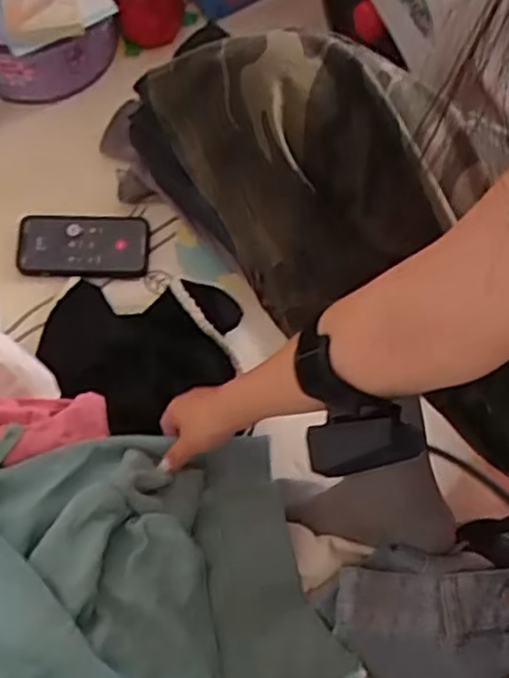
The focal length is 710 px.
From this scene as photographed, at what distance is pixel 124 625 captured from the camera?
1.812 ft

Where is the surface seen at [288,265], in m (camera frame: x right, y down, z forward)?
(0.023, -0.049, 0.490)

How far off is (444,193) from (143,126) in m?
0.480

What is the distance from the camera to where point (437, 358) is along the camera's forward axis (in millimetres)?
371

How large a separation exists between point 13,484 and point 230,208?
318 mm

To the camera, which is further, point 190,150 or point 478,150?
point 190,150

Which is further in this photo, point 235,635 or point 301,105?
point 235,635

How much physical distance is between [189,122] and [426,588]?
43.6 cm

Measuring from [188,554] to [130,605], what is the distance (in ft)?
0.220

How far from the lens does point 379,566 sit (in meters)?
0.642

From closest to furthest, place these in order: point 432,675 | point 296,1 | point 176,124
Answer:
point 176,124 < point 432,675 < point 296,1

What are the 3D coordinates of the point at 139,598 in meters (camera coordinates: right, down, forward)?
(-0.094, 0.212, 0.565)

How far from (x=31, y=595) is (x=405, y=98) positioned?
0.452 m

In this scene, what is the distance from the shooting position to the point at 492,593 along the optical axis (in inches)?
24.04

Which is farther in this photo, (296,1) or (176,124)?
(296,1)

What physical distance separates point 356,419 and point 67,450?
0.317 m

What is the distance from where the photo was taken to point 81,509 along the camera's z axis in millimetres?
584

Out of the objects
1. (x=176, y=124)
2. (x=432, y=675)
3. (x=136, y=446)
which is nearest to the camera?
(x=176, y=124)

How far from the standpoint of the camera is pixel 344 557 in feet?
2.125

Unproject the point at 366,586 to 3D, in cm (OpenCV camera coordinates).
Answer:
(9.9, 22.1, 62.1)

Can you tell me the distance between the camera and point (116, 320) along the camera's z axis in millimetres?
787

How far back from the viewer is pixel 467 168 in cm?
44.4

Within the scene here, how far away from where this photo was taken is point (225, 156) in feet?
1.540
